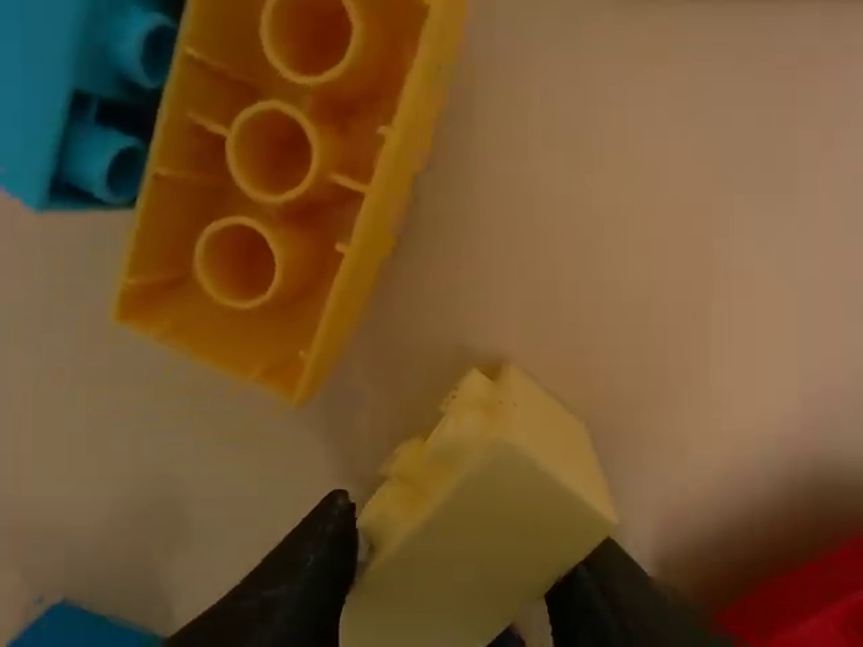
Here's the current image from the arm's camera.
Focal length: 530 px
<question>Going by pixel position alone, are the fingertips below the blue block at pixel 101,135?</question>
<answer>yes</answer>
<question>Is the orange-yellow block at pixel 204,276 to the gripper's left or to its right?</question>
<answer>left</answer>
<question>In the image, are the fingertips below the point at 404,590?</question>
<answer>no</answer>
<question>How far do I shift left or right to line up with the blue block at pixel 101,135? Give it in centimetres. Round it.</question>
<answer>5 centimetres to the left</answer>
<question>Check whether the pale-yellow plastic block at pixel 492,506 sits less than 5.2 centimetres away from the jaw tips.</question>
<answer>yes</answer>
